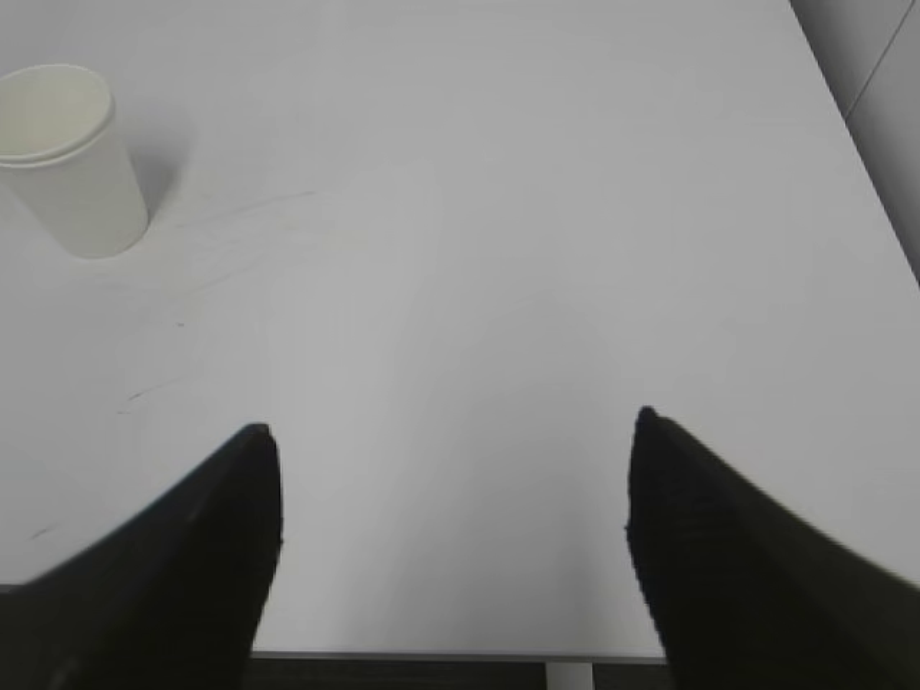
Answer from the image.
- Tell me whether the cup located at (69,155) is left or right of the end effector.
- Left
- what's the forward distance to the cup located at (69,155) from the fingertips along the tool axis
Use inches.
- 10.1 in
